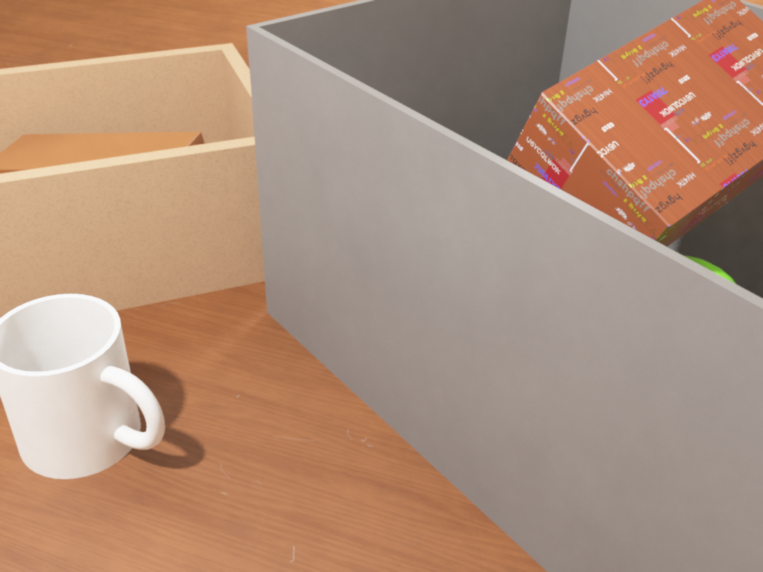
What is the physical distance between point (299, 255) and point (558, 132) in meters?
0.197

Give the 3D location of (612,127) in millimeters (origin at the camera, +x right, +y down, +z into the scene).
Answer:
(121, -83, 448)

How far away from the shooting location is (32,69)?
708 mm

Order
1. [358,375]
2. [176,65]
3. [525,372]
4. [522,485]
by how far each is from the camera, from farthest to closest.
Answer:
[176,65] > [358,375] > [522,485] > [525,372]

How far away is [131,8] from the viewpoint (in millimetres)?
1194

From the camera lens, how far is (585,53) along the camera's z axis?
0.692 m

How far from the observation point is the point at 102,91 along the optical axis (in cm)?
73.6

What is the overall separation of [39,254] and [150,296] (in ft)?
0.286

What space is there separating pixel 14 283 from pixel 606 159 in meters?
0.413

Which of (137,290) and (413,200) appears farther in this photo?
(137,290)

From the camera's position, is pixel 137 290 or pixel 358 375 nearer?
pixel 358 375

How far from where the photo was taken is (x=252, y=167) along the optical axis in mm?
617

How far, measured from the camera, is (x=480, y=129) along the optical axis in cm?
69.1

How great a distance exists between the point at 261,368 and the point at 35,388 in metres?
0.166

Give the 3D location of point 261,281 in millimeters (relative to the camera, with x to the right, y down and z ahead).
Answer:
(-95, -3, 677)

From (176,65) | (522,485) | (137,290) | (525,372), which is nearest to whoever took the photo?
(525,372)

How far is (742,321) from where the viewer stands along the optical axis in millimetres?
307

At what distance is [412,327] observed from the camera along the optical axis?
19.19 inches

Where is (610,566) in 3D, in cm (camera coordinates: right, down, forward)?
(11.3, 13.8, 42.0)

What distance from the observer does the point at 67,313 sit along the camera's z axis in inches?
20.71

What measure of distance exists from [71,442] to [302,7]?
869mm

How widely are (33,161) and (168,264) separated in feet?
0.478
